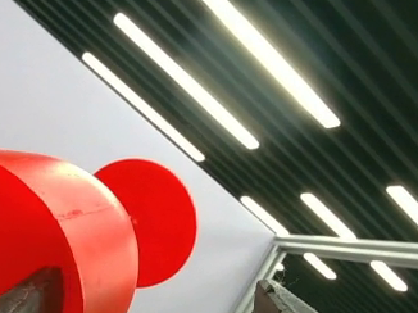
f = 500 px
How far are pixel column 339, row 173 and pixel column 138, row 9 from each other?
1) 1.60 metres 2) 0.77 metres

1) 1.60 metres

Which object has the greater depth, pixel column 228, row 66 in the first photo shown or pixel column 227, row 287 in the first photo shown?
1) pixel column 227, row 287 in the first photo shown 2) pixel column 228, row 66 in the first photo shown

2) pixel column 228, row 66 in the first photo shown

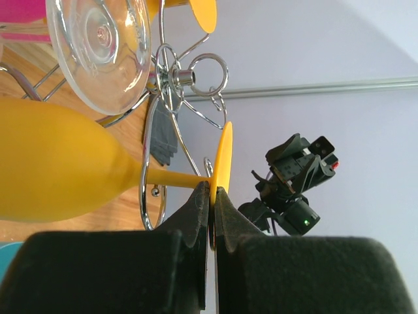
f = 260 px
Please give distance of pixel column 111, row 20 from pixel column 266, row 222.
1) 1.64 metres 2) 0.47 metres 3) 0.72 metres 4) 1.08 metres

2) 0.47 metres

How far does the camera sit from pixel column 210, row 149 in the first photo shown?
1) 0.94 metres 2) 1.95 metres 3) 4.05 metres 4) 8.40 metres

3) 4.05 metres

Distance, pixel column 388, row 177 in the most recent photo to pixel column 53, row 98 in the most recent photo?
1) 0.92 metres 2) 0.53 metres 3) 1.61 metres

1) 0.92 metres

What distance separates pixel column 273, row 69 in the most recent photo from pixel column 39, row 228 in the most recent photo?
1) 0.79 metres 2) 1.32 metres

1) 0.79 metres

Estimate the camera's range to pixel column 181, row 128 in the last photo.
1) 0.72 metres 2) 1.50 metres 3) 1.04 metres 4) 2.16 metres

3) 1.04 metres

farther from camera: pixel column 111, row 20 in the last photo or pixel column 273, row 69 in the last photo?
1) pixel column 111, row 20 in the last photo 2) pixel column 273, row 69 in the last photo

2) pixel column 273, row 69 in the last photo

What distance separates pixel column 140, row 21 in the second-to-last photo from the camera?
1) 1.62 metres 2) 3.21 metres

2) 3.21 metres

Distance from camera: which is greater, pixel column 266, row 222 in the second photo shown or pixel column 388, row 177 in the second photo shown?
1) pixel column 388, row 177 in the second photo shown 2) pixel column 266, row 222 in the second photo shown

1) pixel column 388, row 177 in the second photo shown

